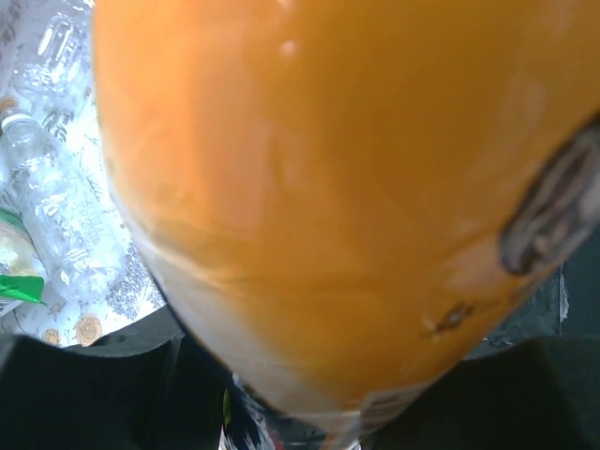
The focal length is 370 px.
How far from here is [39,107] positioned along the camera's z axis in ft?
1.363

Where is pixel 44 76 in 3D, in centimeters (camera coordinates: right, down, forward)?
(-29.0, -17.8, 42.5)

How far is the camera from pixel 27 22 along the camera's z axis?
0.446 meters

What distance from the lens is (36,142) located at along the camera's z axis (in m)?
0.405

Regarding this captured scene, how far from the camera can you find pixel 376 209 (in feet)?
0.167

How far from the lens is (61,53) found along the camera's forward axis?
429 mm

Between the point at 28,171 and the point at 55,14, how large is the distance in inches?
8.00

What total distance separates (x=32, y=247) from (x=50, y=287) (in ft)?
0.185

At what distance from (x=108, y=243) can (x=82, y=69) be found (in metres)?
0.213

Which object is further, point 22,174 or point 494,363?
point 22,174

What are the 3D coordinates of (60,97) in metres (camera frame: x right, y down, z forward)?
(-0.265, -0.150, 0.415)

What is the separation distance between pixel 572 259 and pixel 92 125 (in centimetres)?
49.3

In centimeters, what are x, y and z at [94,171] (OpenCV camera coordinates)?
(-21.1, -6.1, 38.9)

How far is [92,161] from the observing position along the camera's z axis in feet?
1.285

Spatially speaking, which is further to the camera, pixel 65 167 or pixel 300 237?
pixel 65 167

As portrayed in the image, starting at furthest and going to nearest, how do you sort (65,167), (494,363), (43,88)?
(43,88) > (65,167) > (494,363)

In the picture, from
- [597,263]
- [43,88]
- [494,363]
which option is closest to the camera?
[494,363]

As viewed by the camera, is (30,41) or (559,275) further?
(30,41)

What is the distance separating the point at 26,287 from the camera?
11.08 inches

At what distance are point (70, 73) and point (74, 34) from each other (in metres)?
0.054

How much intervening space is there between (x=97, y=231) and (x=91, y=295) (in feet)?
0.213

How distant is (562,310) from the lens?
308 millimetres

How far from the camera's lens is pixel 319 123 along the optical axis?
49 mm
